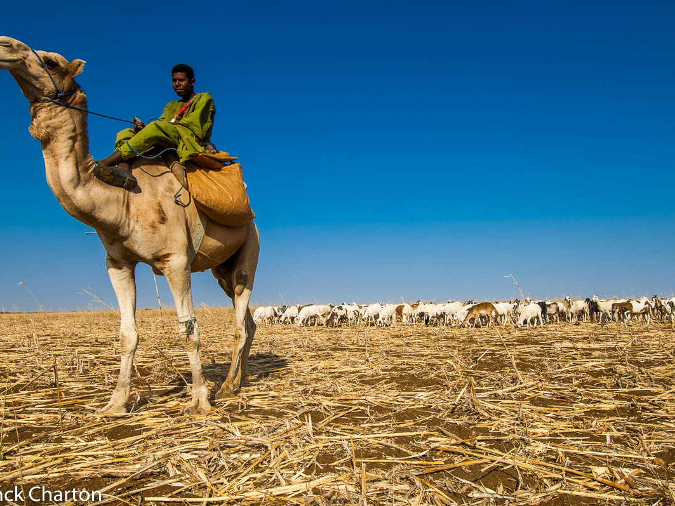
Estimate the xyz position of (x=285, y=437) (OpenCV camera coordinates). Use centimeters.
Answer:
(-46, 161, 362)

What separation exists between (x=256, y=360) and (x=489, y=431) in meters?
5.40

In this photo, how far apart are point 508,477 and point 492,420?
3.84ft

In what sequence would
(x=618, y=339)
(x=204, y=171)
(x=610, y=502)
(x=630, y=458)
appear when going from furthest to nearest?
(x=618, y=339), (x=204, y=171), (x=630, y=458), (x=610, y=502)

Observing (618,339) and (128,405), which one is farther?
(618,339)

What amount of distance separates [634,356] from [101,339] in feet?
41.0

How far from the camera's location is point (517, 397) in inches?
199

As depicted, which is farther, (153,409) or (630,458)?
(153,409)

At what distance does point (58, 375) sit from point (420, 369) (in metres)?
5.64

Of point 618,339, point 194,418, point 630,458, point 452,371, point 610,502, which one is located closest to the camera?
point 610,502

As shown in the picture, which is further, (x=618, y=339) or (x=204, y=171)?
(x=618, y=339)

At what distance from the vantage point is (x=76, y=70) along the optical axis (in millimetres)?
4106

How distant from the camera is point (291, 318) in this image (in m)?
24.5

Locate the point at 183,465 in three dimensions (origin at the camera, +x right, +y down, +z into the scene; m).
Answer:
(-1.16, 1.59, 3.08)

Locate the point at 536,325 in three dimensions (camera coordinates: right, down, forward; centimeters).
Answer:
(886, 323, 1880)

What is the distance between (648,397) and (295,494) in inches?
181

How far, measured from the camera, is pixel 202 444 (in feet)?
11.4

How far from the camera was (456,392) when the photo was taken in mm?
5249

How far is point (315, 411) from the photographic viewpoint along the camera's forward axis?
4440mm

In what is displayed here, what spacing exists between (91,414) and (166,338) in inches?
328

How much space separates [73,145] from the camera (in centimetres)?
401

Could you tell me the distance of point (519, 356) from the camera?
8.30 m

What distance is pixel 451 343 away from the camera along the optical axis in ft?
36.8
